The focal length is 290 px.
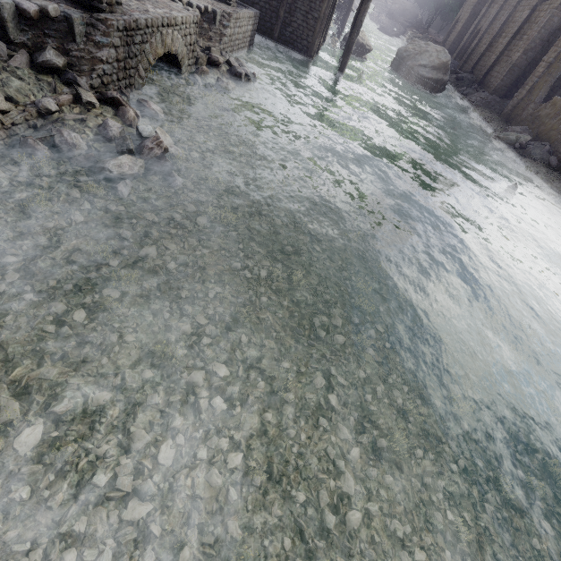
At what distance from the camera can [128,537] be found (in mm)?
2838

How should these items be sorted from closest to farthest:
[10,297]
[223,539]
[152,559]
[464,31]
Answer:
[152,559]
[223,539]
[10,297]
[464,31]

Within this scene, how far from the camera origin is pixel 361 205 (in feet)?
31.0

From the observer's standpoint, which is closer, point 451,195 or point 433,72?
point 451,195

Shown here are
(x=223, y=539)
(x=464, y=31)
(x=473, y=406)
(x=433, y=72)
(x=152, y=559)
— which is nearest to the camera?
(x=152, y=559)

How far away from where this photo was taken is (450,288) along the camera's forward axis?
816 centimetres

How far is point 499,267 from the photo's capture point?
10.1m

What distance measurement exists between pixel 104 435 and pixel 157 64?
11.4 metres

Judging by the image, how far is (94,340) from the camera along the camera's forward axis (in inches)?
150

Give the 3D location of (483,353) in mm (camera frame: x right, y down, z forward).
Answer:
(4844, 1747, 6802)

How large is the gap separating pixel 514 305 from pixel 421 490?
7.23 metres

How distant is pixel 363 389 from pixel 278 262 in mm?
2944

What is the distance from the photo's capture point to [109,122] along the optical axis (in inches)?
237

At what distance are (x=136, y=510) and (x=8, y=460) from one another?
1.35 meters

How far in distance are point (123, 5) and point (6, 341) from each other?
903 centimetres

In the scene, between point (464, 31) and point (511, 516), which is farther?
point (464, 31)

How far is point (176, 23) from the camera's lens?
8.49m

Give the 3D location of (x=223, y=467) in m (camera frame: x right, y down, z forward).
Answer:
(-0.70, 2.29, 3.52)

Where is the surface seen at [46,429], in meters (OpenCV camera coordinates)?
(-2.52, 1.61, 3.11)

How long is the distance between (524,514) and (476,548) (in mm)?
1303

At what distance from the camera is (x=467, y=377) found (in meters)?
6.12

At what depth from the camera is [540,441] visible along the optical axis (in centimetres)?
568

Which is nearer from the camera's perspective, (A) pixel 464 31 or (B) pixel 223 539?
(B) pixel 223 539
